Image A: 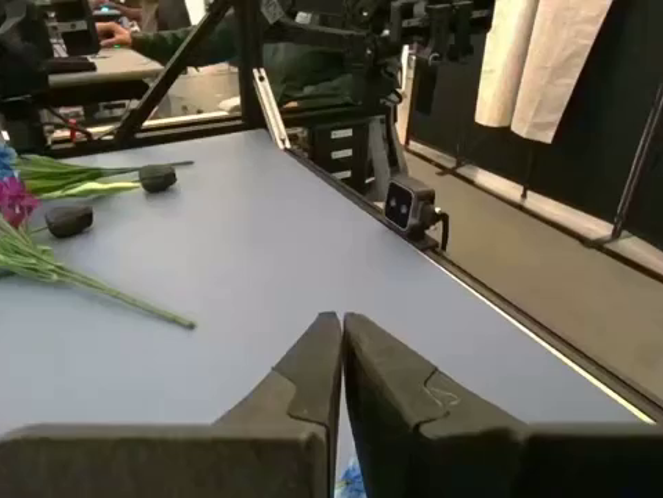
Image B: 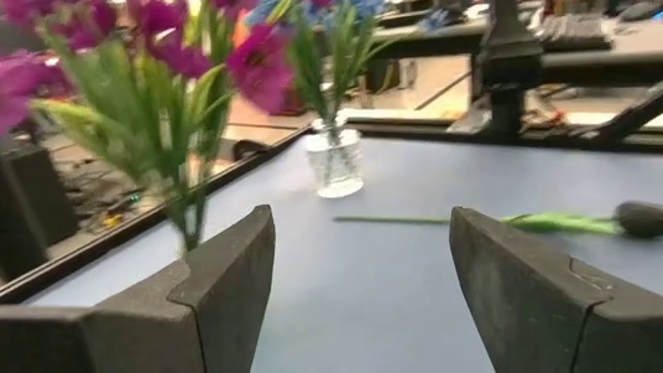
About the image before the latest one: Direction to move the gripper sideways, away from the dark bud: right.
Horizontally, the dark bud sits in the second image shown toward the right.
